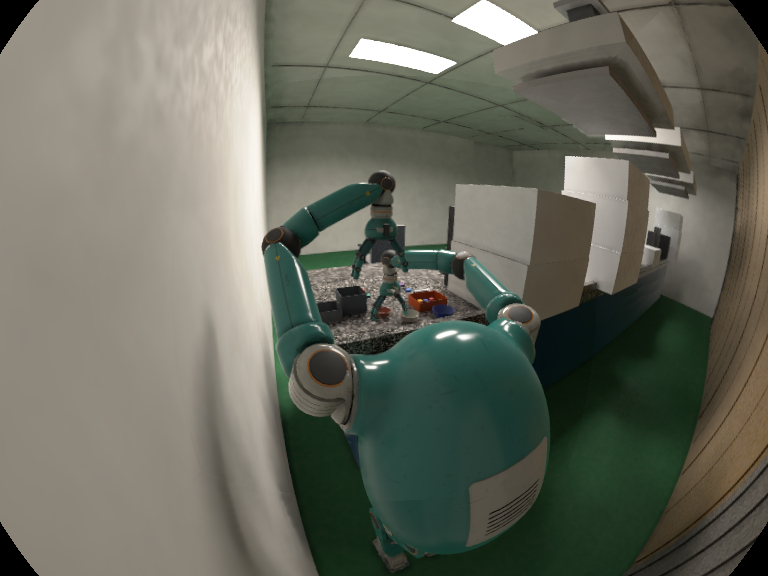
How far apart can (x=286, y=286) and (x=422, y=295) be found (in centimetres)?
94.9

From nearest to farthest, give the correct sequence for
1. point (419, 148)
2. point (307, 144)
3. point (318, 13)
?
point (318, 13)
point (307, 144)
point (419, 148)

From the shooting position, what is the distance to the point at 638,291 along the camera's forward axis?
254.5 centimetres

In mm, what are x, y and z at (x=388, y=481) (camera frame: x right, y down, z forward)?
(7, 300, 346)

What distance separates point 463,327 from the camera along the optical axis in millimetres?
444

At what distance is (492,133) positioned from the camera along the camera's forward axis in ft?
19.109

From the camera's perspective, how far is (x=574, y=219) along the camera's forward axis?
3.300 feet

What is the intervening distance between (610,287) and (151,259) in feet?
7.276

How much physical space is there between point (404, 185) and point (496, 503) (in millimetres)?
7075

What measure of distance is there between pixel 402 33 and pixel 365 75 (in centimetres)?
126.0

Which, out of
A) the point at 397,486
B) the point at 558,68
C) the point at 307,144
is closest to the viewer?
the point at 397,486

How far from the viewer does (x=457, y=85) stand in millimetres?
3157

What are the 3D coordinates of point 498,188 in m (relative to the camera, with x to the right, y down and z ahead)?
(0.490, -0.426, 1.036)

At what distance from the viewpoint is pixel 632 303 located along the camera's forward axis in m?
2.525

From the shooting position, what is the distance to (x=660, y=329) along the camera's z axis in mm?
2571

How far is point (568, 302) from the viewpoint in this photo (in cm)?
119.2

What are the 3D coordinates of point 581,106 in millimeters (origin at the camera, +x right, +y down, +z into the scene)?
(1237, -1137, 1104)

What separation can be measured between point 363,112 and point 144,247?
583.2 cm

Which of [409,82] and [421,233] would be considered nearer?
[409,82]

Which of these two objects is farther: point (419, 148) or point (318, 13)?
point (419, 148)

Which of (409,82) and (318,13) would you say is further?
(409,82)

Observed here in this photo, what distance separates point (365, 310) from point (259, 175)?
2.564 metres

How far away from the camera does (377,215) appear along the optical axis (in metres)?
0.668
